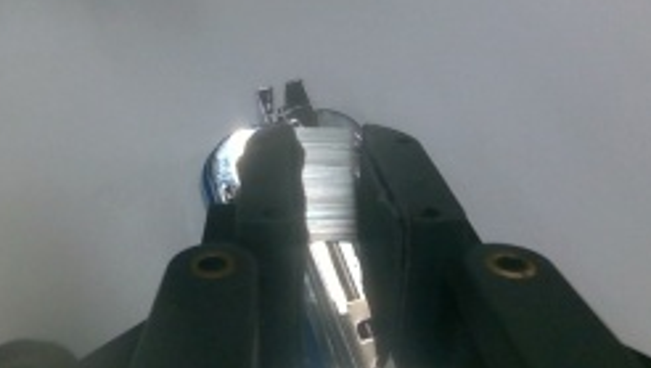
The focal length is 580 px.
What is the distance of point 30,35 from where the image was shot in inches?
8.80

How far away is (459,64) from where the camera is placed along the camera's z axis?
22.6cm

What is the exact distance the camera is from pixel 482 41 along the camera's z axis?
23.3 cm

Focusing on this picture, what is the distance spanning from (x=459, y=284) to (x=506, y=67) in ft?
0.569

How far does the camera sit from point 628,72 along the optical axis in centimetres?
22.8

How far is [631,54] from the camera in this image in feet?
0.762

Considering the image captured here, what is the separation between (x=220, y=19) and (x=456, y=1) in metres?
0.099

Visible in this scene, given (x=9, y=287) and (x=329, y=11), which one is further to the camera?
(x=329, y=11)

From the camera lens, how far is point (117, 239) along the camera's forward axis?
7.28 inches

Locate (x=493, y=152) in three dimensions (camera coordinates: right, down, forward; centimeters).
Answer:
(5.9, -1.2, 20.8)

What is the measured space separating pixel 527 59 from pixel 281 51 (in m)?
0.096

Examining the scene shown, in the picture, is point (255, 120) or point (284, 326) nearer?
point (284, 326)

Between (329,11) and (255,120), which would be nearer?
(255,120)

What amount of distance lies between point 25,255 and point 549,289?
16.7 cm

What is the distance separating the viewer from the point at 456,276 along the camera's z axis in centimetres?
7.3

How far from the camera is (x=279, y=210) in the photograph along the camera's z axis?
0.264 ft

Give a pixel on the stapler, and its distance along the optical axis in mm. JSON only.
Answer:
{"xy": [324, 178], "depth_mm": 93}

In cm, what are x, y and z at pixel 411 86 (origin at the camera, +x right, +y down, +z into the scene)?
(3.2, -3.8, 22.1)
